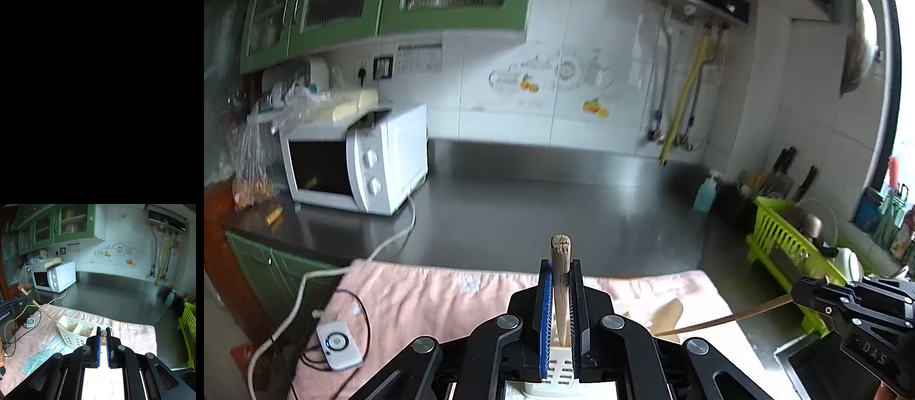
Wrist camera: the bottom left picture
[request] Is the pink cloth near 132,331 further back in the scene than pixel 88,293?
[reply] nope
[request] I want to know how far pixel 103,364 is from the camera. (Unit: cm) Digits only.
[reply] 31.1
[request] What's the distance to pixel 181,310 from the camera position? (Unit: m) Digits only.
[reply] 0.558
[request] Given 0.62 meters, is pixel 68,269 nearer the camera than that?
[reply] nope
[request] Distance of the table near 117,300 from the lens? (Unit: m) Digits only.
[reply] 0.747
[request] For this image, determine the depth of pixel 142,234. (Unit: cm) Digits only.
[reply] 62.7
